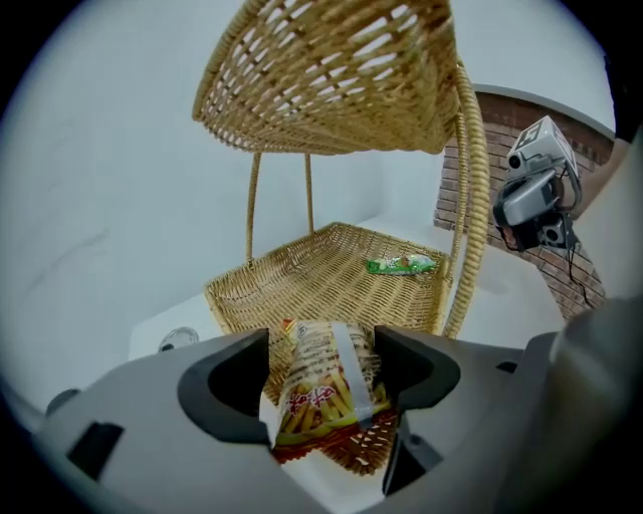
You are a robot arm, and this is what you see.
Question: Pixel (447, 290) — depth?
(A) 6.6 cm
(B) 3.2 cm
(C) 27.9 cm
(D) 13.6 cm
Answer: D

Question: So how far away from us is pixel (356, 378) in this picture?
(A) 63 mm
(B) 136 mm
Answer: A

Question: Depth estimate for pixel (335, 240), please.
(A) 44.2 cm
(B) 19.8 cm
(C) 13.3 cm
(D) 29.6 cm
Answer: D

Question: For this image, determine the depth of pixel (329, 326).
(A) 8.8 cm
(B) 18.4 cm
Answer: A

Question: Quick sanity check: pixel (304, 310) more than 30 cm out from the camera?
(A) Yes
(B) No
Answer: B

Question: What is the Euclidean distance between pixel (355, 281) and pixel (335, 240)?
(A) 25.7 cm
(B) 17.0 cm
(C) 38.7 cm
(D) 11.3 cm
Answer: D

